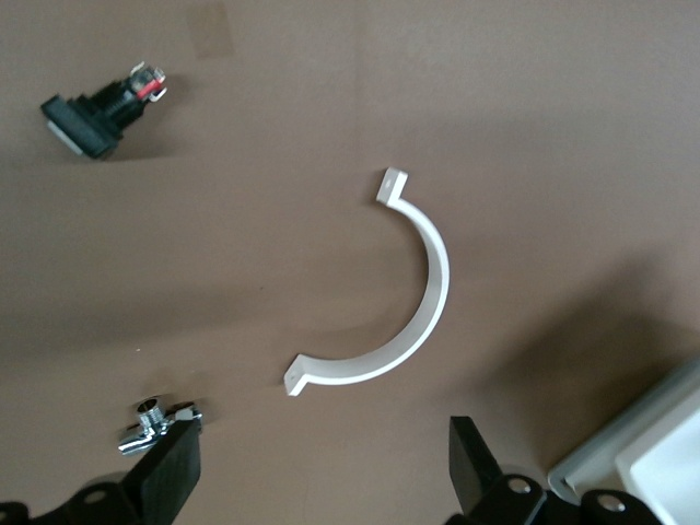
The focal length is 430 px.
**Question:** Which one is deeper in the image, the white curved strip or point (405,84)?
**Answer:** The white curved strip.

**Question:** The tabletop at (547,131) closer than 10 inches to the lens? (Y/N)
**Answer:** N.

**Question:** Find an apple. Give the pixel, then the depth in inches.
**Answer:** Not in the image.

